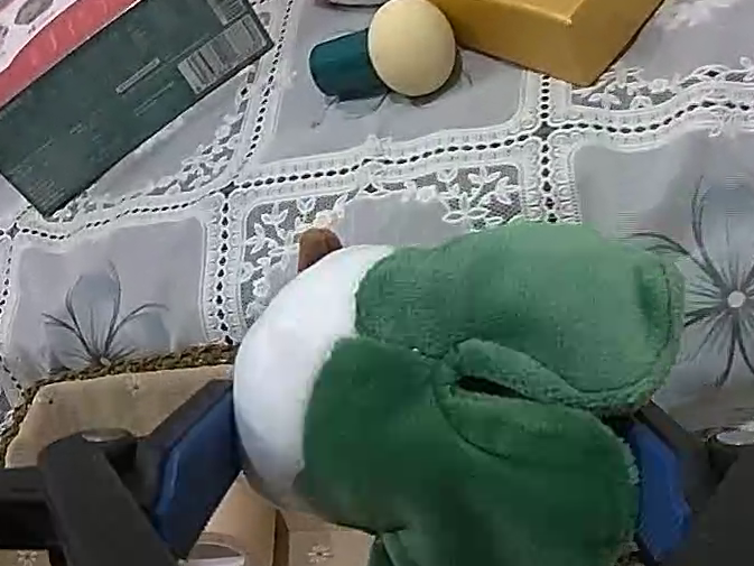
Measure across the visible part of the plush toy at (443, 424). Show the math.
Actual size ≈ 5.3 cm
Edges: (238, 424), (610, 424)
Apparent size = 610 - 238 = 372 px
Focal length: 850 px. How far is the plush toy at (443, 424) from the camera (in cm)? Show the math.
Distance = focal length · actual size / apparent size = 850 · 5.3 / 372 = 12.1 cm
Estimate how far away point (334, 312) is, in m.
0.121
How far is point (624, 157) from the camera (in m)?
0.267
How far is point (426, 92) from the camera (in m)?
0.319
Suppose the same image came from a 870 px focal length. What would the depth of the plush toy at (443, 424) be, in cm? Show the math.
Distance = focal length · actual size / apparent size = 870 · 5.3 / 372 = 12.4 cm
